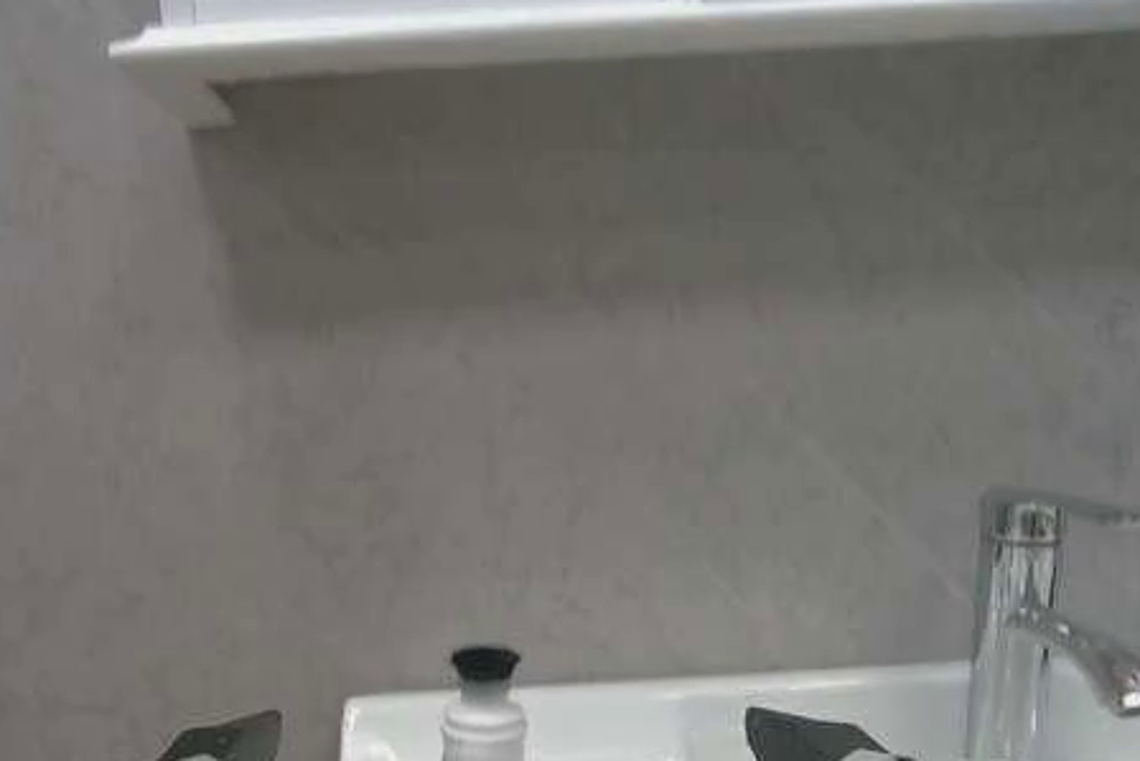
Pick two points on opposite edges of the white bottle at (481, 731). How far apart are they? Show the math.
Physical size ≈ 3.7 cm
Edges: (444, 731), (525, 731)
Size in pixels = 525 - 444 = 81 px
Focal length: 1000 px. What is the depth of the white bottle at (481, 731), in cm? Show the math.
Distance from the camera = focal length · physical size / size in pixels = 1000 · 3.7 / 81 = 45.7 cm
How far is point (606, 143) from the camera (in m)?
0.608
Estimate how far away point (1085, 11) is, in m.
0.487
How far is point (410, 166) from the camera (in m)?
0.611
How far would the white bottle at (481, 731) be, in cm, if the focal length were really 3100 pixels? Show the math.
Distance from the camera = focal length · physical size / size in pixels = 3100 · 3.7 / 81 = 141.6 cm
